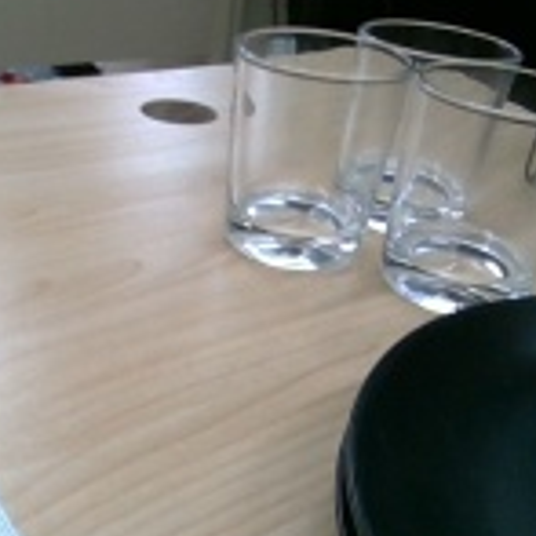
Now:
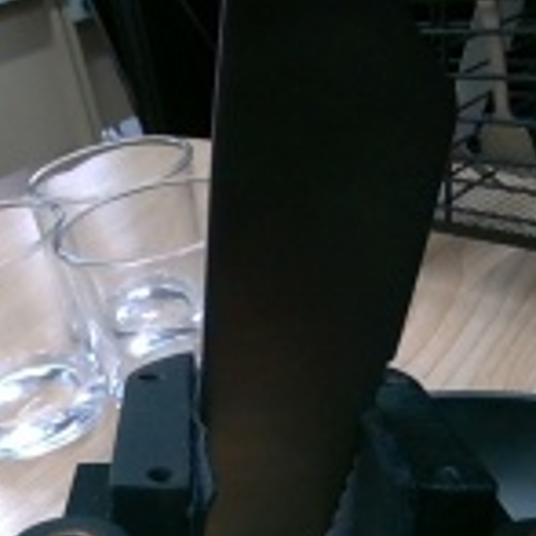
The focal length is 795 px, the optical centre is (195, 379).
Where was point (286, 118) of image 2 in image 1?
moved
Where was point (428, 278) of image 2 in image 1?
out of view
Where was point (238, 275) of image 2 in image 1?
moved
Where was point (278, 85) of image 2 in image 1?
moved
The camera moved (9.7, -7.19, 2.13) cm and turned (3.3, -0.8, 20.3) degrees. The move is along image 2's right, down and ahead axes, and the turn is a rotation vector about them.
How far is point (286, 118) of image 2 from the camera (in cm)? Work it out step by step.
Match in image 1: it moved, so can't triangulate
Depth ≈ 7.6 cm
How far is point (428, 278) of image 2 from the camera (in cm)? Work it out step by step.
Match in image 1: out of view, so can't triangulate
Depth ≈ 37.8 cm
